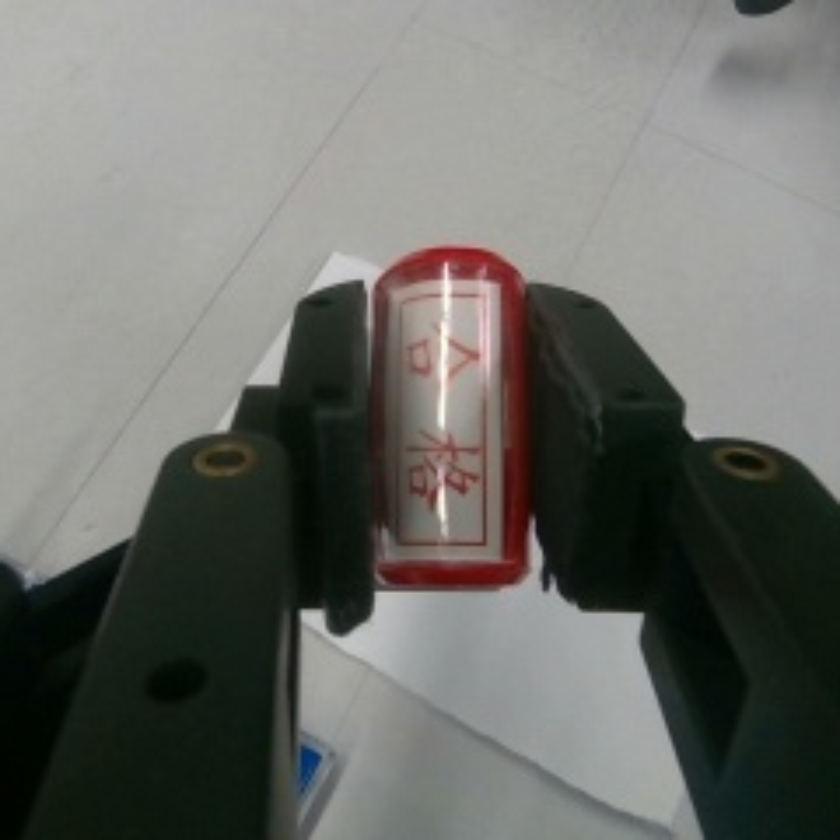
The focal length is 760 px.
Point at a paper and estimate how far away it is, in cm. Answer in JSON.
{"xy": [530, 666], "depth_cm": 19.7}
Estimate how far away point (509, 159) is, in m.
0.257
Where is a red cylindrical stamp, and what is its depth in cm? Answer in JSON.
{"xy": [449, 292], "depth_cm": 10.6}
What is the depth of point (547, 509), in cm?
9.8
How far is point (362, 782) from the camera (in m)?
0.187
